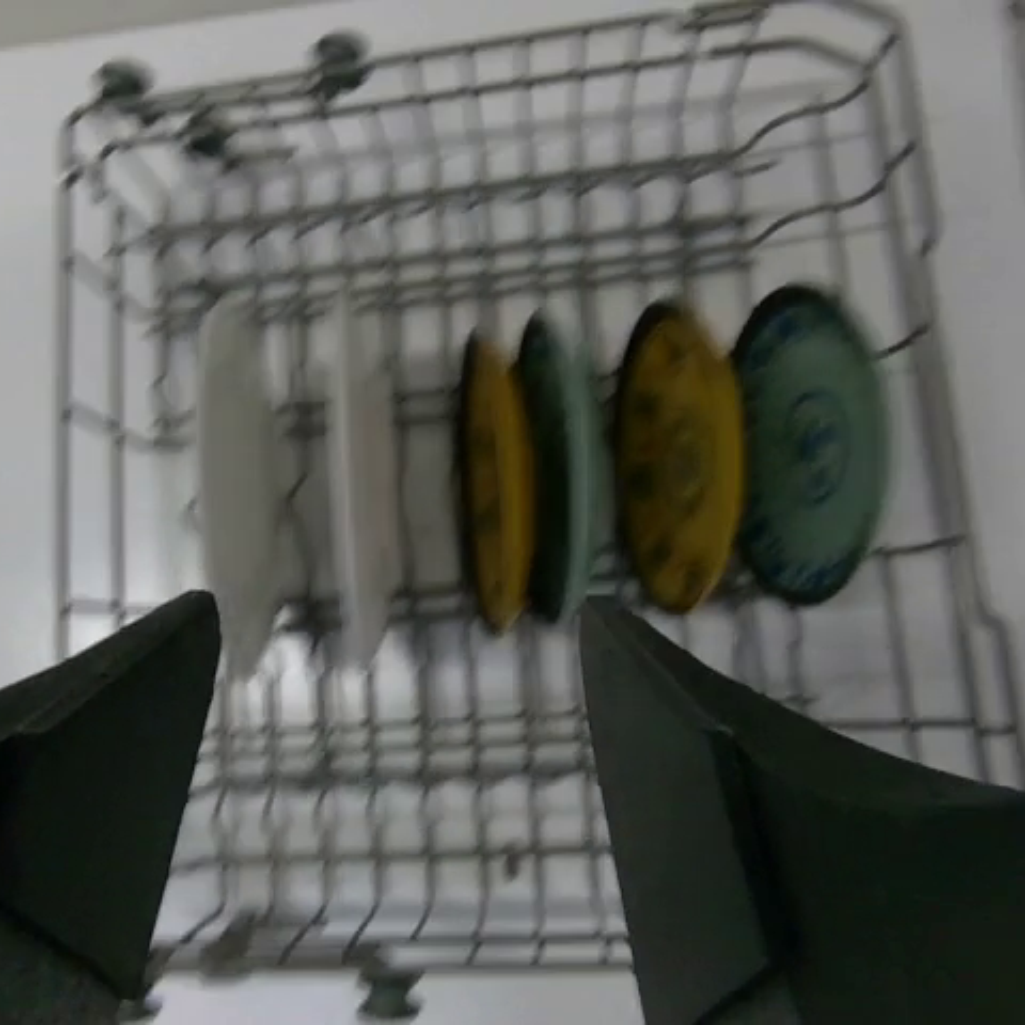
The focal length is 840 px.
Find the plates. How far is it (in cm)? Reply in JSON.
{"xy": [684, 458], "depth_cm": 37.9}
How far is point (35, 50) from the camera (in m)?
0.559
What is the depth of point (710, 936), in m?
0.081
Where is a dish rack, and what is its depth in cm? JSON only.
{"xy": [62, 426], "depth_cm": 51.5}
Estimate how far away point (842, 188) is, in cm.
47.1
